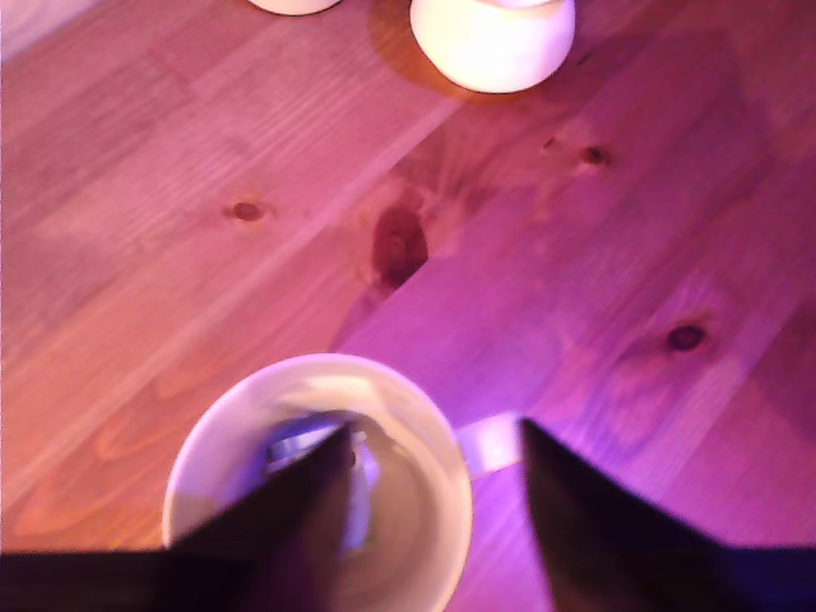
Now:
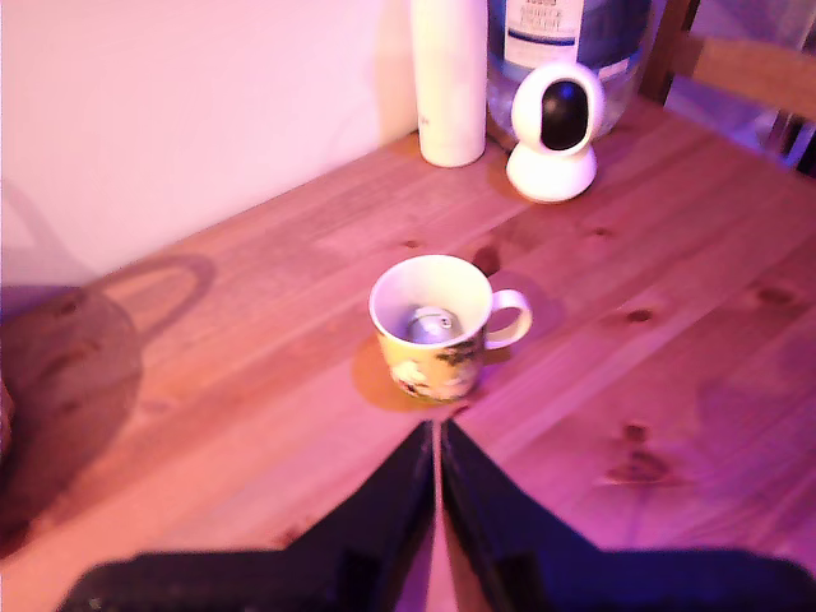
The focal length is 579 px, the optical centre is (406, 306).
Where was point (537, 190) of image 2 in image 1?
[477, 77]
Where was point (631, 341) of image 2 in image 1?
[680, 397]
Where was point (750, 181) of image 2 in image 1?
[806, 33]
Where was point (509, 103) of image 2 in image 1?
out of view
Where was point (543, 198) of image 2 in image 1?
[488, 88]
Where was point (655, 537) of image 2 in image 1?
out of view
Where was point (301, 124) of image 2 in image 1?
out of view
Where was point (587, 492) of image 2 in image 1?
out of view
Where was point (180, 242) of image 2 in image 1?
out of view
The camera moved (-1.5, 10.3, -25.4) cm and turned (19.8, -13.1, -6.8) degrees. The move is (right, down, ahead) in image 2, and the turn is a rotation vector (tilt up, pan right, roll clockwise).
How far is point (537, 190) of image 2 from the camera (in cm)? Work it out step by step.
Same point in image 1: (477, 77)
Lens distortion: small
Without the rotation = (477, 77) rotated by (-19.8, 13.1, 6.8) degrees = (624, 299)
Shift in y = 299 − 190 = 109 px
Pixels from centre = 299 − 306 = -7 px
Depth = (focal length × move down − pixels from centre × move ahead) / shift = (579 × 10.3 − (-7) × (-25.4)) / 109 = (5963.7 − 177.8) / 109 = 5785.9 / 109 = 53.1 cm
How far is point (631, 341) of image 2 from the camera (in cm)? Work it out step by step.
Same point in image 1: (680, 397)
Lens distortion: small
Without the rotation = (680, 397) rotated by (-19.8, 13.1, 6.8) degrees = (896, 716)
Shift in y = 716 − 341 = 375 px
Pixels from centre = 716 − 306 = 410 px
Depth = (focal length × move down − pixels from centre × move ahead) / shift = (579 × 10.3 − 410 × (-25.4)) / 375 = (5963.7 − (-10414)) / 375 = 16377.7 / 375 = 43.7 cm
